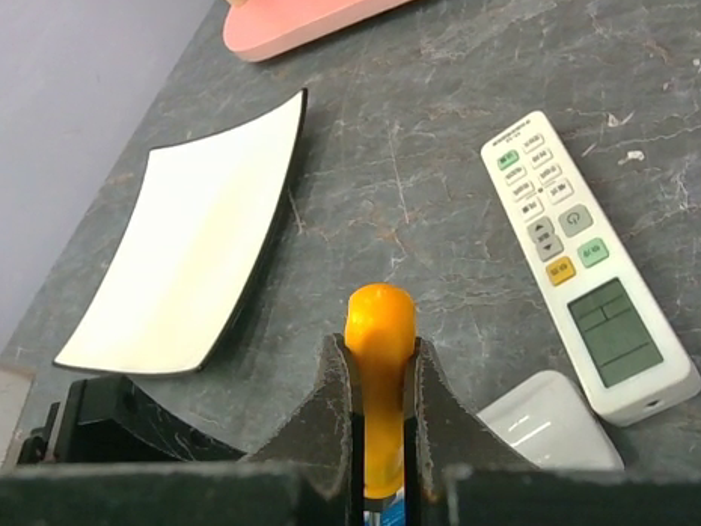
The width across the remote control @ (630,360) works out to 35 mm.
The remote control @ (630,360) is at a depth of 200 mm.
